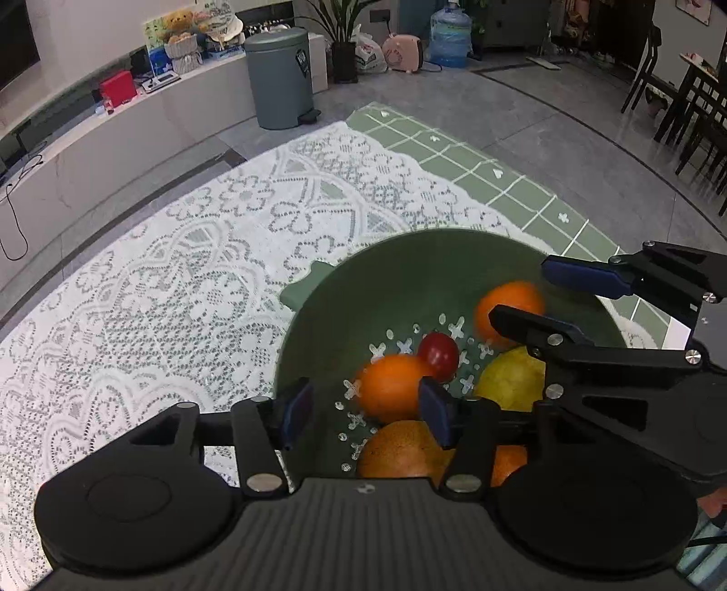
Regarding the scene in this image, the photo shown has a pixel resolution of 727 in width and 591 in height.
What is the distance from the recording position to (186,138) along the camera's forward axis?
3.755 feet

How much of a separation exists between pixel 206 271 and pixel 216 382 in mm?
112

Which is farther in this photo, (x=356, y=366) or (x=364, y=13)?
(x=364, y=13)

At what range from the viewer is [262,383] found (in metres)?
0.231

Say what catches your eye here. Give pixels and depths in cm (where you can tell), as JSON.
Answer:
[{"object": "orange", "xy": [400, 450], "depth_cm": 15.4}, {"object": "mandarin", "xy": [393, 387], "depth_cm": 19.0}, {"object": "lace cloth", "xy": [182, 291]}, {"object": "green checked cloth", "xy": [500, 177], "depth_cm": 36.7}, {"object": "grey bin", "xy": [280, 77], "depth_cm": 103.8}, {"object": "small red fruit", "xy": [439, 355], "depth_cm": 21.5}]

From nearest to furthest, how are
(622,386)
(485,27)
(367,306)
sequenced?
(622,386) < (367,306) < (485,27)

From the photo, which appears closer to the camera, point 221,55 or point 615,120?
point 221,55

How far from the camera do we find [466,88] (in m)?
1.535

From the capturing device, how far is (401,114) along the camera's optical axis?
0.455m

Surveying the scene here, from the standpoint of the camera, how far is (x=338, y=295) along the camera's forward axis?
192 millimetres

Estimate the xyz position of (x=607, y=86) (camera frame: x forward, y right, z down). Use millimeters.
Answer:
(2096, 2316, -2070)

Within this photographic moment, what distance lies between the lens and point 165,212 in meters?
0.339

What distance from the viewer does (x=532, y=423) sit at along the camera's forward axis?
8.7 cm

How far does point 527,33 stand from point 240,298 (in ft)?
10.627

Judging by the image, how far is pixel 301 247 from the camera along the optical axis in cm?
30.2

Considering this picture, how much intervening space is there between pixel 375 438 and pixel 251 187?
1.004 feet

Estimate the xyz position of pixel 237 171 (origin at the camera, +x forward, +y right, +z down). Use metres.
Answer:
(0.376, -0.157, -0.163)

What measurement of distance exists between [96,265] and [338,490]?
0.395m
